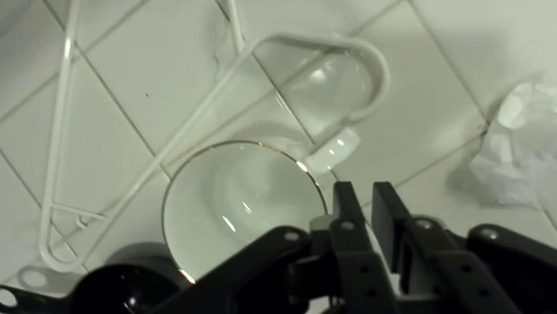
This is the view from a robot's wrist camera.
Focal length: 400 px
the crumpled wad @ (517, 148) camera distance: 262mm
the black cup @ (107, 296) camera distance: 330mm
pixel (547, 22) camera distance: 262mm
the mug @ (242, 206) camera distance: 309mm
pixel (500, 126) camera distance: 259mm
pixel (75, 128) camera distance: 332mm
